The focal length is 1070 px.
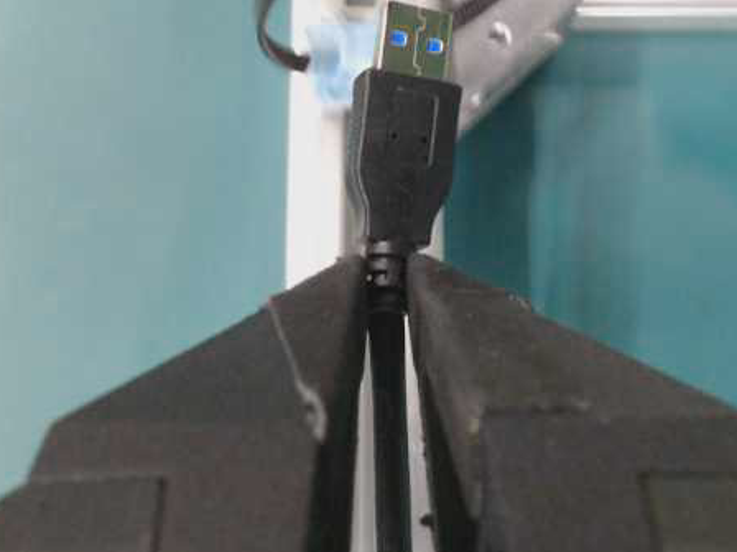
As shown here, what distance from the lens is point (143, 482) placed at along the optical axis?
7.4cm

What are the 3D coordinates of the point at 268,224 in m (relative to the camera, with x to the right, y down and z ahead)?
(-0.021, -0.011, 0.225)

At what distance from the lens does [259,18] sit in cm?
17.6

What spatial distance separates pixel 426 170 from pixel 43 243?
0.10 metres

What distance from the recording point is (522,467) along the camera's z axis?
77 mm

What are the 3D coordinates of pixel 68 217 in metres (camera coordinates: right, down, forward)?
(-0.064, -0.012, 0.226)

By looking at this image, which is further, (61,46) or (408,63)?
(61,46)

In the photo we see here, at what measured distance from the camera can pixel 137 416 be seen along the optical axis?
0.08 metres

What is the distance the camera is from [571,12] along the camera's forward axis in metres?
0.21

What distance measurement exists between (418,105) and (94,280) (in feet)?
0.30

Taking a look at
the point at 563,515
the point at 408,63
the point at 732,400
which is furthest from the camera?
the point at 732,400

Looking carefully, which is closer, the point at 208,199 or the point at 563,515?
the point at 563,515

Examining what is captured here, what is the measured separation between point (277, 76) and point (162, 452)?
16.7 cm

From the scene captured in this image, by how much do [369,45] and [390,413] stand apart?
75 millimetres

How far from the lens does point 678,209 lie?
0.741 ft

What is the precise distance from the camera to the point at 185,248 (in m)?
0.22

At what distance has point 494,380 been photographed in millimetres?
93

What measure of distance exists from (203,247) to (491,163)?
64 mm

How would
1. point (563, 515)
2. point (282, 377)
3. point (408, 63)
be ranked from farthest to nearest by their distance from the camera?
1. point (408, 63)
2. point (282, 377)
3. point (563, 515)

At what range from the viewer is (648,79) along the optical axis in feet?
0.76

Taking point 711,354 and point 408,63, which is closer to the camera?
point 408,63

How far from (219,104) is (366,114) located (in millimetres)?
79

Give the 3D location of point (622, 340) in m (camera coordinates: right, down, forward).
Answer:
(0.052, 0.013, 0.221)
